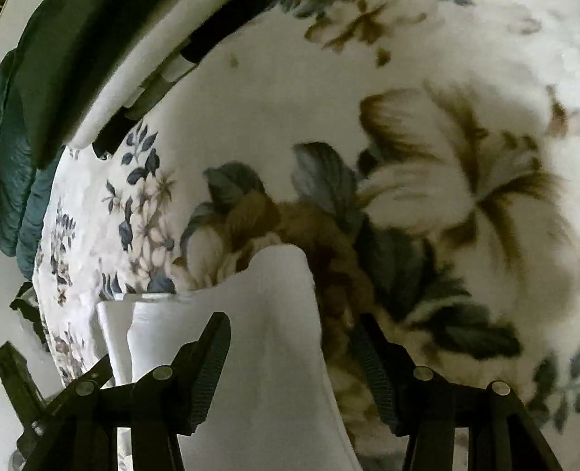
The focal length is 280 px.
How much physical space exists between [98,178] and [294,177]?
31.7 cm

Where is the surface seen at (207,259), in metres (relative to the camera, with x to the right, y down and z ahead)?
(-0.066, 0.019, 0.215)

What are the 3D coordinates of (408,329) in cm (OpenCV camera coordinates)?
(6.8, 5.4, 14.2)

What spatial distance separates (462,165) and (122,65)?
27.6 centimetres

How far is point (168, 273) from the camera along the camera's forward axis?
23.9 cm

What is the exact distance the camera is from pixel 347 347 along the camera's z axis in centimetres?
15.9

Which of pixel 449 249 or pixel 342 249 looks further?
pixel 342 249

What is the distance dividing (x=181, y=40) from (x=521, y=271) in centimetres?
30.8

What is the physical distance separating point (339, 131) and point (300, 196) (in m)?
0.050

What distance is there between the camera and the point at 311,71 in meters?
0.177

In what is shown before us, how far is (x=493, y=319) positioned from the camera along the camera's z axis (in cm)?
11.9

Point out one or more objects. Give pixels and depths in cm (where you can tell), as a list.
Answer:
- teal quilted cover [9,174]
- small white garment [267,347]
- floral bedspread [474,53]: 12.2 cm

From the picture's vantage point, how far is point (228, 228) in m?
0.205

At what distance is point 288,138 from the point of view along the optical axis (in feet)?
0.603

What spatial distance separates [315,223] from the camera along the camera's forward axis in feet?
0.566

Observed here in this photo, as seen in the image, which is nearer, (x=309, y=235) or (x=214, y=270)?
(x=309, y=235)

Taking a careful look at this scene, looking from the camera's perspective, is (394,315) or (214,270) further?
(214,270)

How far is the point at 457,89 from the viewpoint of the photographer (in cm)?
13.1
